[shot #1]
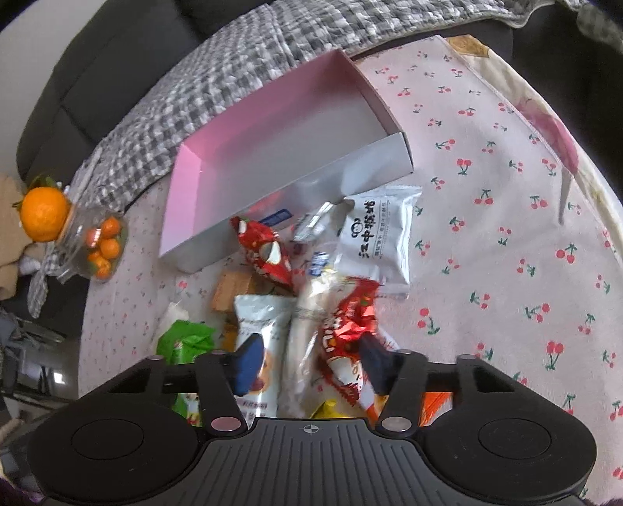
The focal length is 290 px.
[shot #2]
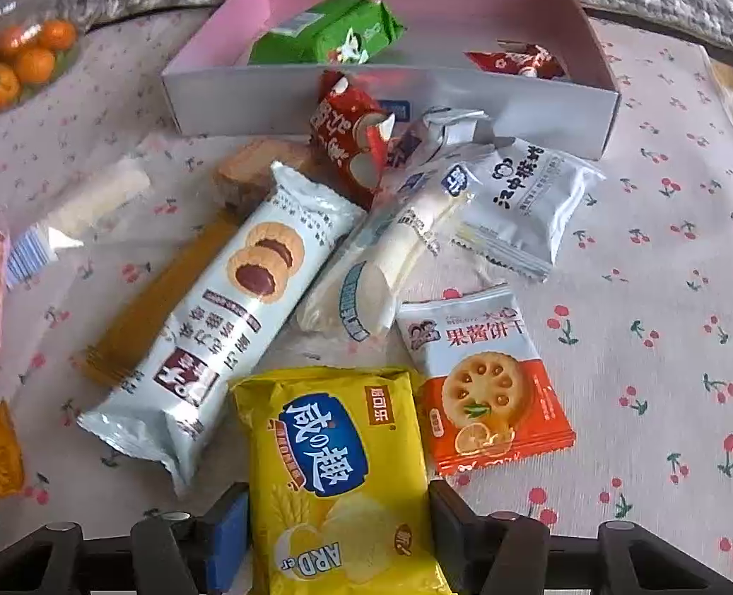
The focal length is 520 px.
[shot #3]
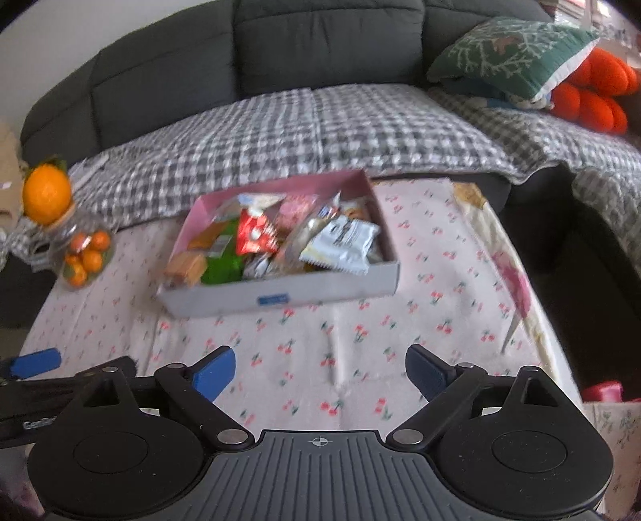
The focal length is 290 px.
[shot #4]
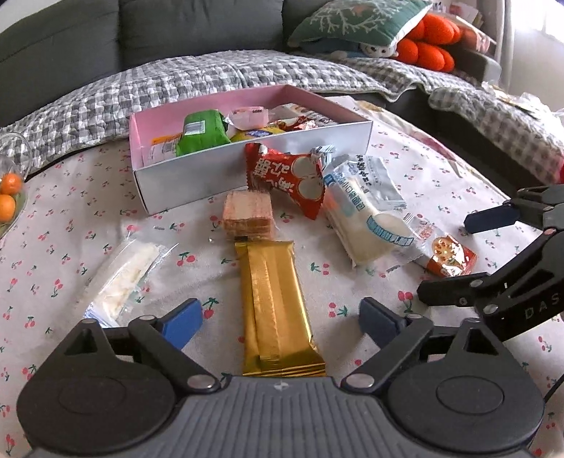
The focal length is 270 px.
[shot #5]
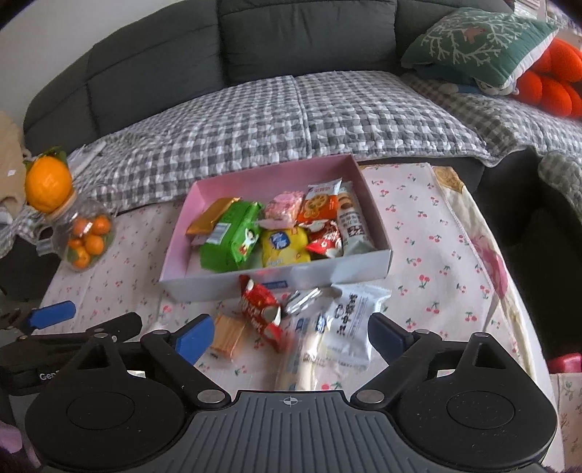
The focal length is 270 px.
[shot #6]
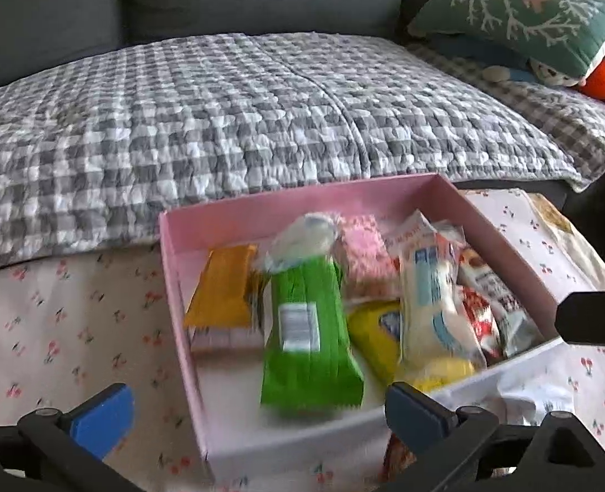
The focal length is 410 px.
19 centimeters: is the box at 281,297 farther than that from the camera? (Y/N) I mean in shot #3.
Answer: Y
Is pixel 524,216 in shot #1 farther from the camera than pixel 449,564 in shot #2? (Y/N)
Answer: Y
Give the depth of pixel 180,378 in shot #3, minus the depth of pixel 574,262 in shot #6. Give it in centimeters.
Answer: -27.5
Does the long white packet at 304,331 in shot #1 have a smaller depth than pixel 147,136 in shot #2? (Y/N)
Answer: Y
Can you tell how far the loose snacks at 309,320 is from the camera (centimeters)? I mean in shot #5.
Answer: 23.8
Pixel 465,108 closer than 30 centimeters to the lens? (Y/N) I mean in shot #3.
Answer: N
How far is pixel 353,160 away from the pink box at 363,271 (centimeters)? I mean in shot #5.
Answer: 17.8
